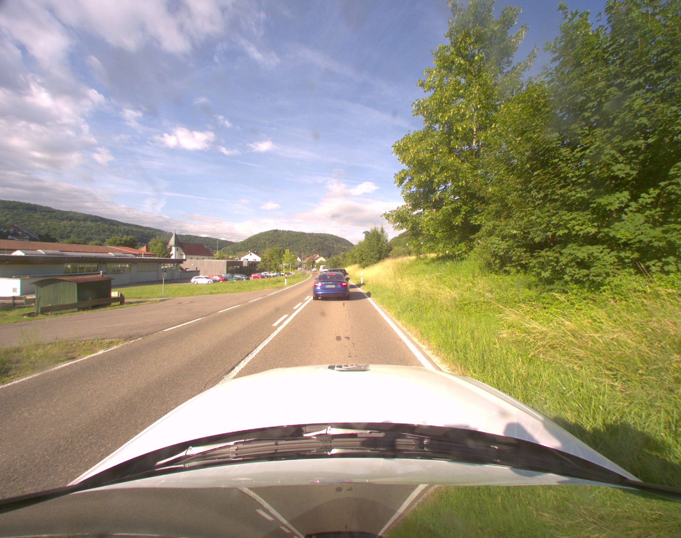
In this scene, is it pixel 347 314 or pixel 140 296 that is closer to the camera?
pixel 347 314

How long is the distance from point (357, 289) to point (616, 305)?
558 inches

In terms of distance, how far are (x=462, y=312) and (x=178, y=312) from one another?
10.3 meters

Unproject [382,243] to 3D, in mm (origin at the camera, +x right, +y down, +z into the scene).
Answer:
(6755, -4290, 46222)

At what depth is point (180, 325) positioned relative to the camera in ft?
23.3

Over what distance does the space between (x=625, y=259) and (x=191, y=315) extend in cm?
1315

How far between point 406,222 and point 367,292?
196 inches

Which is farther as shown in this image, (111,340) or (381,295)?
(381,295)

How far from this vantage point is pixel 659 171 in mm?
5938

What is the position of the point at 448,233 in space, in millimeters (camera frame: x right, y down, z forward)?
(6134, -1973, 15168)

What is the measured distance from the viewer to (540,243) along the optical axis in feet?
31.7

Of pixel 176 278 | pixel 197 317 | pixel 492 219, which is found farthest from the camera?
pixel 176 278

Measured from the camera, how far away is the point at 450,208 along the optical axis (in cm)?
1225

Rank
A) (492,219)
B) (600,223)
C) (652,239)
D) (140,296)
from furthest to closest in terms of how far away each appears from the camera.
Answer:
(140,296), (492,219), (600,223), (652,239)

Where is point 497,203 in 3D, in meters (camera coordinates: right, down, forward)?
(5.44, -2.26, 9.09)

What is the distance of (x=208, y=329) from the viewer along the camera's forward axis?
6.56 meters

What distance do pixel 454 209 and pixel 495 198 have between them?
4406 mm

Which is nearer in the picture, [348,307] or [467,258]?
[348,307]

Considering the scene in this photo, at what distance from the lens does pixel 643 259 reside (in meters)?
5.97

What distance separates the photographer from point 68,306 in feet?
44.7

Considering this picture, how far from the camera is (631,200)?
21.1 feet

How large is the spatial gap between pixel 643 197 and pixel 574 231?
4.58 ft

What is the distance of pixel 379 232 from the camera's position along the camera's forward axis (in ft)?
151
